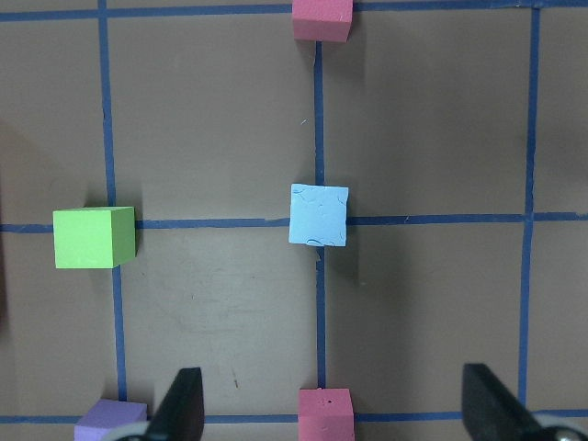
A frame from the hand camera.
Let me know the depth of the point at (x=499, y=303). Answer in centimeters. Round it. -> 50 centimetres
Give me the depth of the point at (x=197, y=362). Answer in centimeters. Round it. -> 50 centimetres
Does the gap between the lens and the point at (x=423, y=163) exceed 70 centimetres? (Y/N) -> N
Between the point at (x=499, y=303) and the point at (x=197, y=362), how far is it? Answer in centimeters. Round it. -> 36 centimetres
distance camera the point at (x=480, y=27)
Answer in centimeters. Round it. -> 47 centimetres
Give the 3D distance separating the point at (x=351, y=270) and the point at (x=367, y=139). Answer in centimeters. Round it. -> 15 centimetres
